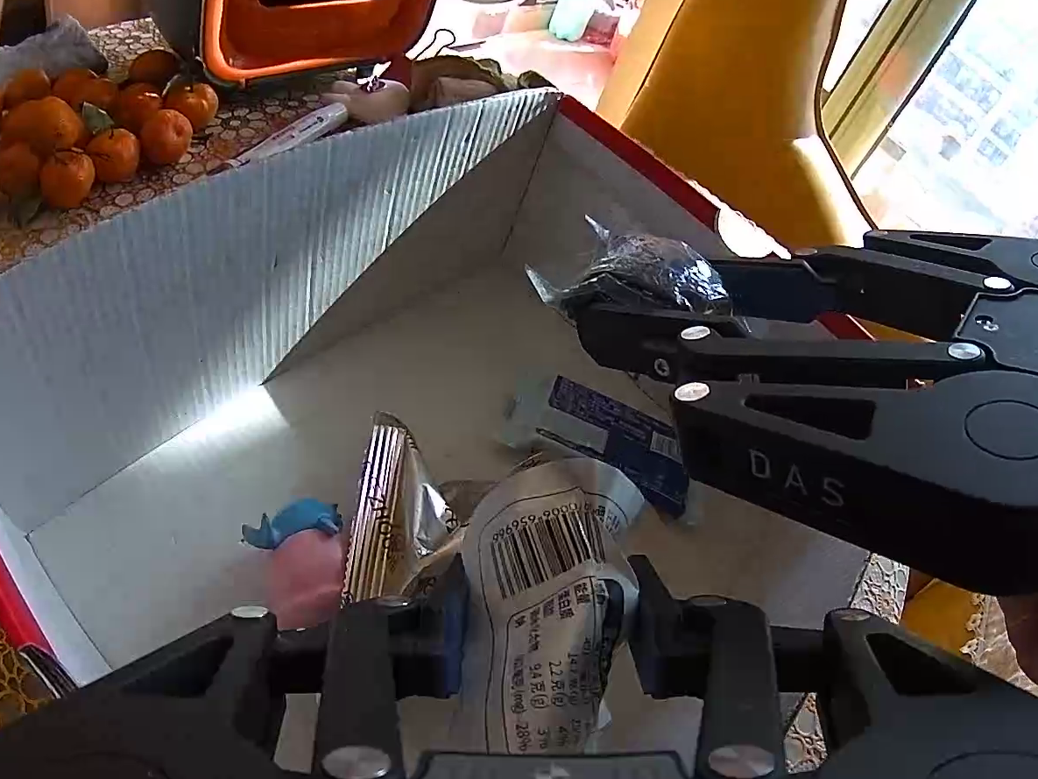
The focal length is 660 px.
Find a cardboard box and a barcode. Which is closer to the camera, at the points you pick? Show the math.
Cardboard box: at (188, 369), depth ≈ 21.2 cm
Barcode: at (534, 550), depth ≈ 12.6 cm
Comparison: 12.6 < 21.2
Closer: barcode
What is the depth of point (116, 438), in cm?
20.0
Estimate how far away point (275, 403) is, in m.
0.254
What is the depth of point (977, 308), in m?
0.126
